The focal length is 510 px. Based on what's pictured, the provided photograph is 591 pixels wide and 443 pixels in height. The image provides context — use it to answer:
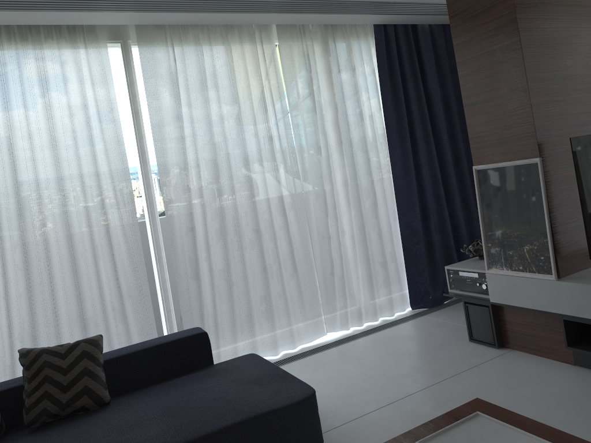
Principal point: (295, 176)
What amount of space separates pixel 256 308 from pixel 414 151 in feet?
6.61

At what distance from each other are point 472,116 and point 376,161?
1.27 m

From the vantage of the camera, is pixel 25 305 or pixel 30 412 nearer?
pixel 30 412

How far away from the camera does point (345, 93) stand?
443cm

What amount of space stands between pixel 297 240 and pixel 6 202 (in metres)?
2.06

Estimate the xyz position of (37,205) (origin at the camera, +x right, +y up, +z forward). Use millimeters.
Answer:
(-1653, -190, 3271)

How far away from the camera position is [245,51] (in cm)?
400

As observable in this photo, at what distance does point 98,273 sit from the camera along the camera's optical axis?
3391mm

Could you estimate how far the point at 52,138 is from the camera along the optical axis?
10.8 ft

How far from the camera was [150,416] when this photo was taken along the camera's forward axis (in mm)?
2355

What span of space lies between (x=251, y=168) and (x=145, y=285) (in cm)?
115

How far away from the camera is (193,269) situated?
143 inches

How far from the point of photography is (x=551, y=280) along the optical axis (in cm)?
290

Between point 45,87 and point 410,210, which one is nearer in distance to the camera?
point 45,87

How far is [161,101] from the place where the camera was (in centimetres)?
364

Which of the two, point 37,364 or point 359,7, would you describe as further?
point 359,7

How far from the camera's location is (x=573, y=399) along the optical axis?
8.34 feet

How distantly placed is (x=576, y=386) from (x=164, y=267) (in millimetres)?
2659

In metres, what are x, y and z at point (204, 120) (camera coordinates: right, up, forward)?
(-0.67, 0.41, 3.76)

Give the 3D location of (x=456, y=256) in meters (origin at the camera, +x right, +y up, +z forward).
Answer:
(1.48, -0.74, 4.70)

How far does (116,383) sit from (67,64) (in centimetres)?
208

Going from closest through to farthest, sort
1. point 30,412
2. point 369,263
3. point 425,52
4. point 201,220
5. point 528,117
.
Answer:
point 30,412
point 528,117
point 201,220
point 369,263
point 425,52

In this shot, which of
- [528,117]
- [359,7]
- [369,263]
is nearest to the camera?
[528,117]
